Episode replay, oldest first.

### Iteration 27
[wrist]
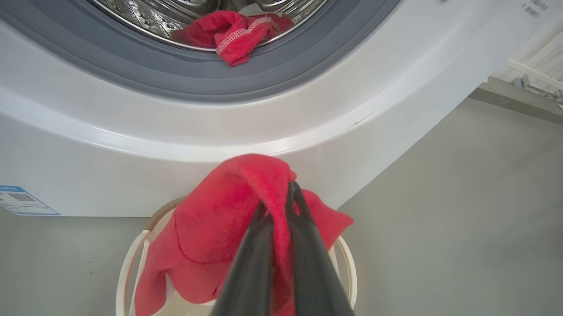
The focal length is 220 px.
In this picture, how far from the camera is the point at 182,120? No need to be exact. 0.25 m
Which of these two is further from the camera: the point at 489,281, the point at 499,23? the point at 489,281
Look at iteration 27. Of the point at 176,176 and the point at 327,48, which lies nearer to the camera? the point at 327,48
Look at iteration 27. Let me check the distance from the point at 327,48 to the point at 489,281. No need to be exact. 0.81 m

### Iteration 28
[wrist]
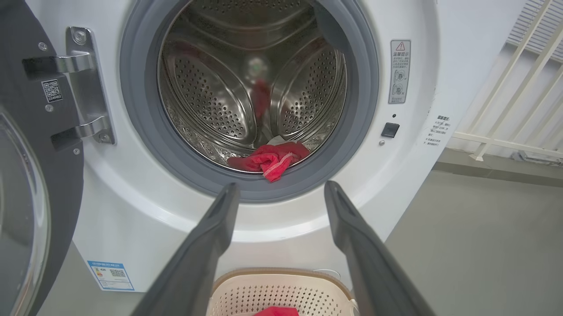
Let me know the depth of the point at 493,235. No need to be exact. 0.95 m
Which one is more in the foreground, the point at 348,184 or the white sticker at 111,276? the point at 348,184
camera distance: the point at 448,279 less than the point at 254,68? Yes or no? no

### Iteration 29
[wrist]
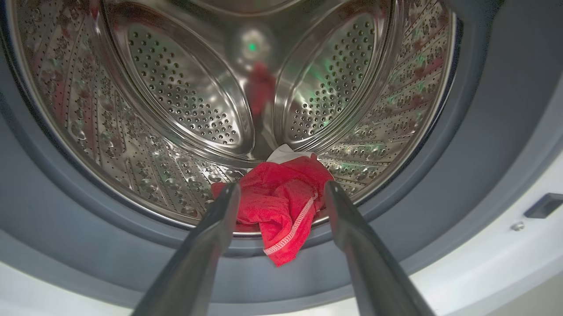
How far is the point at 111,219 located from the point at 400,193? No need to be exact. 0.25 m
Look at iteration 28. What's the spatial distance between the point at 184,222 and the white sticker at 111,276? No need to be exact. 0.23 m
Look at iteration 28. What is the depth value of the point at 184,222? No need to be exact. 0.39 m
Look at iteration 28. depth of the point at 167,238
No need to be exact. 0.39 m
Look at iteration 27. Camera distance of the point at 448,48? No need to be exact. 0.19 m
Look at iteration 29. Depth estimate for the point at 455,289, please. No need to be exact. 0.20 m
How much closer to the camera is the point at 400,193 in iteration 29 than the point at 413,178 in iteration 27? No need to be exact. 0.58 m
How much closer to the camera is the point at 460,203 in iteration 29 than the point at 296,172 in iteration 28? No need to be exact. 0.28 m
